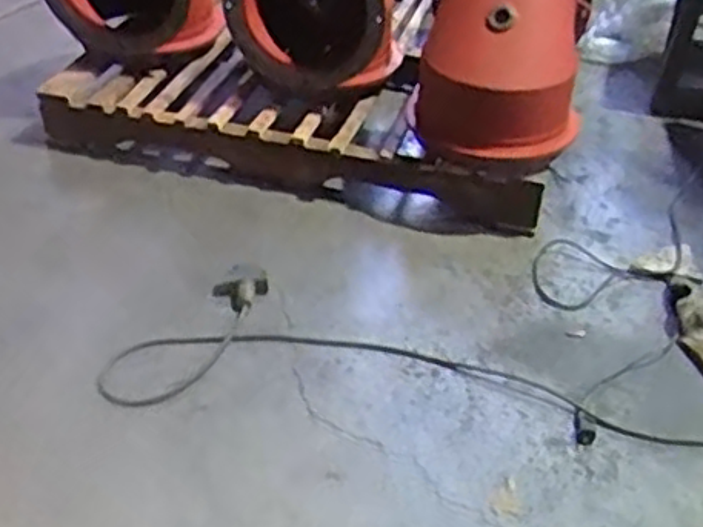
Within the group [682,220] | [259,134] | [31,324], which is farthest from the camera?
[259,134]

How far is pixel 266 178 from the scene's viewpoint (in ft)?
6.230

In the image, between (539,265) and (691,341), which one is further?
(539,265)

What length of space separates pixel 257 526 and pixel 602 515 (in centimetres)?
48.6

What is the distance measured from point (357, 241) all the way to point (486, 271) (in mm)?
258

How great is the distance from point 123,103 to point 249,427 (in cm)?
95.7

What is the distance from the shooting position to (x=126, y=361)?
1490 mm

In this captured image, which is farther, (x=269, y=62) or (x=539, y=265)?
(x=269, y=62)

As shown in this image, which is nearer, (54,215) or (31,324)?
(31,324)

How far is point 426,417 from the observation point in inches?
54.56

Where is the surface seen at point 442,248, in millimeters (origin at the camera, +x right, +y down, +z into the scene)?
(175, -29, 1711)

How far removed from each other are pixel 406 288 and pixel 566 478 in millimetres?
484

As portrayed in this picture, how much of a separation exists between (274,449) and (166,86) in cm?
103.9

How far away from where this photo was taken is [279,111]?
208.9cm

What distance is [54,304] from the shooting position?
162.2cm

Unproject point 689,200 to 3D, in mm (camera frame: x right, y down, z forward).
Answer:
(667, -125, 1735)

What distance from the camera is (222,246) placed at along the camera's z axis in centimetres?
174.9

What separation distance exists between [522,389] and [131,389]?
24.81 inches

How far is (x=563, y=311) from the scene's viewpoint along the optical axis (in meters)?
1.544

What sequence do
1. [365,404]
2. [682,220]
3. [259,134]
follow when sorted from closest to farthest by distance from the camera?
[365,404]
[682,220]
[259,134]

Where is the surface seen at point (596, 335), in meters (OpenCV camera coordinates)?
(0.417, 0.123, 1.495)

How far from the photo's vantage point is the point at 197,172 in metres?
1.947

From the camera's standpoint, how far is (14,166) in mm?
2007
